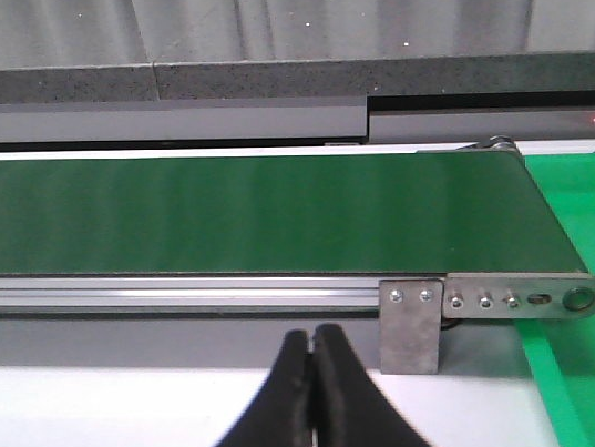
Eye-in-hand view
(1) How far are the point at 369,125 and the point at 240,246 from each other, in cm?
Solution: It comes to 32.2 centimetres.
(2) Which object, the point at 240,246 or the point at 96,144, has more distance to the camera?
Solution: I think the point at 96,144.
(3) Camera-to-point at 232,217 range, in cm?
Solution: It's about 34.5 centimetres away.
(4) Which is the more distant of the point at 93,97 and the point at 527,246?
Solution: The point at 93,97 is the farther one.
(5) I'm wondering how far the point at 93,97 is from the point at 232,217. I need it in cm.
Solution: 31.9 centimetres
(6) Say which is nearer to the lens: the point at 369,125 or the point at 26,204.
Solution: The closer one is the point at 26,204.
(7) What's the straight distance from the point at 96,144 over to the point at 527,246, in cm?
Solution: It comes to 49.4 centimetres.
